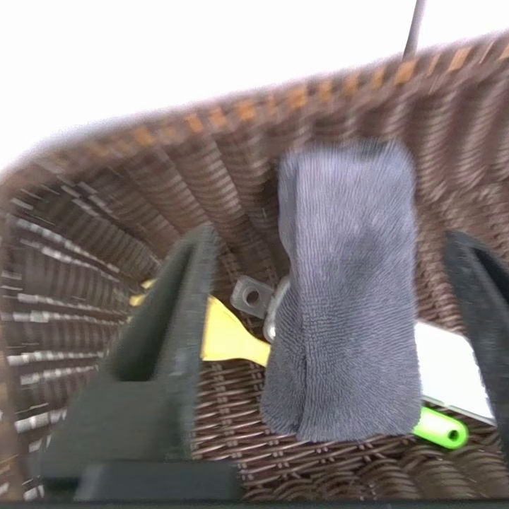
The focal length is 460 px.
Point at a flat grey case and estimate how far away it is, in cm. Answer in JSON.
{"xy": [452, 368], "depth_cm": 23.5}
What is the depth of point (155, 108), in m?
0.189
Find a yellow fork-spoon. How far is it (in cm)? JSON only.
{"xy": [226, 339], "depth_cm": 23.8}
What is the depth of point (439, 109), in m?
0.203
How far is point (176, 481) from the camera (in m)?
0.064
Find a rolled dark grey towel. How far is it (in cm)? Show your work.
Pixel: (346, 297)
Edges: (334, 146), (342, 441)
Apparent span = √((342 - 334)² + (441 - 146)²) = 295 px
Actual span ≈ 13.4 cm
Depth = focal length · actual span / apparent span = 460 · 13.4 / 295 = 20.9 cm
